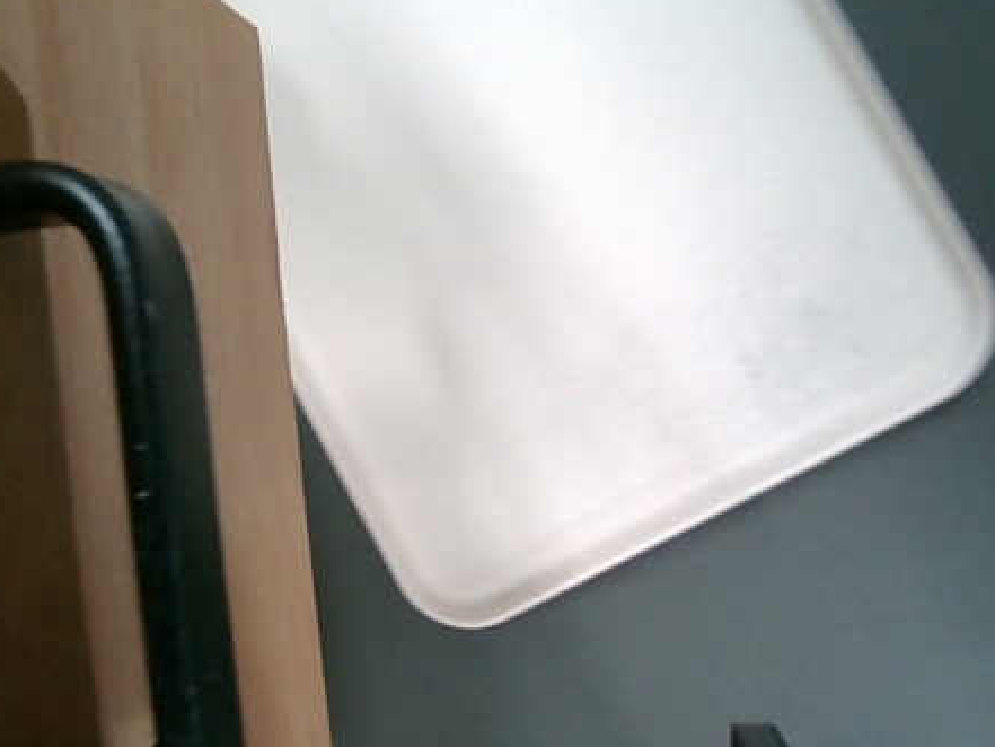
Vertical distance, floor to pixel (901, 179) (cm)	0.0
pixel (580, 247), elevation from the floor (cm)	0.0
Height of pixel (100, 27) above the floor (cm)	21.9
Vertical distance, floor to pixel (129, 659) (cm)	23.6
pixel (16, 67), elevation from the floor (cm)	24.2
